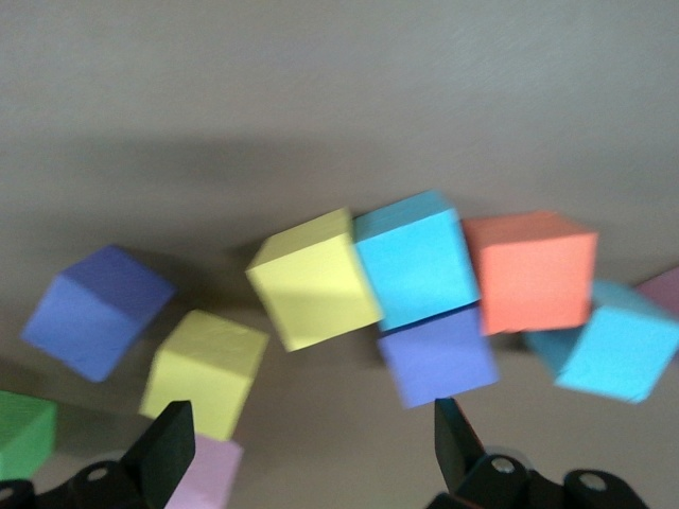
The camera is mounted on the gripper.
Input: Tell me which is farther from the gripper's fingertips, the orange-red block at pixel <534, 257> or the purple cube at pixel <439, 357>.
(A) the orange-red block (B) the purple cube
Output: (A)
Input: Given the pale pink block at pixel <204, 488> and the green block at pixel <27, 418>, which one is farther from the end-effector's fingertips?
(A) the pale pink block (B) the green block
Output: (B)
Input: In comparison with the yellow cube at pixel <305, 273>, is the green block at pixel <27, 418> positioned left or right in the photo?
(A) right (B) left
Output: (B)
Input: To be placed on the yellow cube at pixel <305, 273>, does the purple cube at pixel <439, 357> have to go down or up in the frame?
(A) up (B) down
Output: (A)
